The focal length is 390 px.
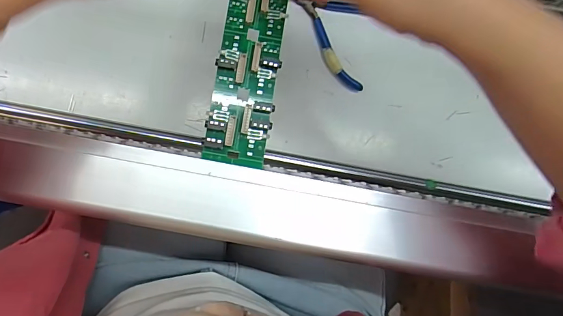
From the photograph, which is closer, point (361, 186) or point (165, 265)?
point (361, 186)

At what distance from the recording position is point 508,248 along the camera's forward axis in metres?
0.28

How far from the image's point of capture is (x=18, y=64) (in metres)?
0.33

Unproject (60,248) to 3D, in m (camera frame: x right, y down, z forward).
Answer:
(-0.175, 0.071, 0.290)

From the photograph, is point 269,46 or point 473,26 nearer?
point 473,26

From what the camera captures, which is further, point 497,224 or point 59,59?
point 59,59

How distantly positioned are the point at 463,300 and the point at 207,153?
0.80 meters

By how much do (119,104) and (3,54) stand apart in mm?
119

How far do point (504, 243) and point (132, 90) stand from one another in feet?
1.03

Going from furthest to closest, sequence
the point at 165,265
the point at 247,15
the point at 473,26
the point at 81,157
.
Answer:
the point at 165,265 → the point at 247,15 → the point at 81,157 → the point at 473,26

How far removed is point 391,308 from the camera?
1.08m

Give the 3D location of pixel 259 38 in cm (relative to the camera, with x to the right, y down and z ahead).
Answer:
(-1.6, -8.4, 26.7)

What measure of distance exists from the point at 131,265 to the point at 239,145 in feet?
0.71

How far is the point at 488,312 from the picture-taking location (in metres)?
0.89

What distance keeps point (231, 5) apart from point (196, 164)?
0.375ft

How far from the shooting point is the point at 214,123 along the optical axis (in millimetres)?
253

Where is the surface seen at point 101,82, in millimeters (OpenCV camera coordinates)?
(-171, -72, 343)

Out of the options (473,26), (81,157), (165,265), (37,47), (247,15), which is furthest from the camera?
(165,265)

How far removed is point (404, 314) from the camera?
105.3cm

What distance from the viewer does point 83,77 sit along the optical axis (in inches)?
13.40

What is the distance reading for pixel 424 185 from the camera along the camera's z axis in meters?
0.36

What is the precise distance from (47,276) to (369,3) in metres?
0.27

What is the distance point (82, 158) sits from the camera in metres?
0.24
